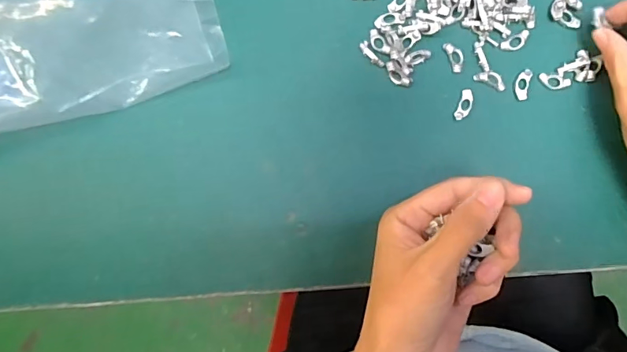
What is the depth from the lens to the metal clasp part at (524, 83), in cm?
30.1
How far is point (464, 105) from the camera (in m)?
0.297
